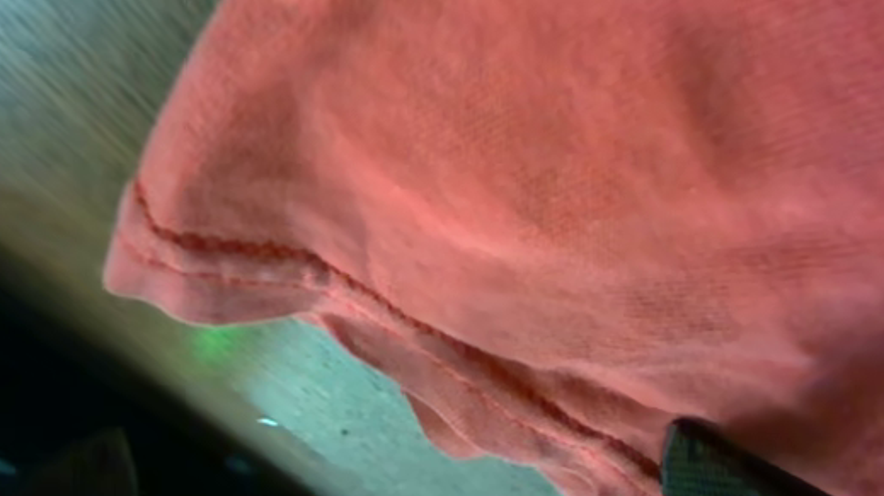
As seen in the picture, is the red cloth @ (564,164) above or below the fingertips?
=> above
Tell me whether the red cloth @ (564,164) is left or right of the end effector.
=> right
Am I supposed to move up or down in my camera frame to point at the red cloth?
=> up
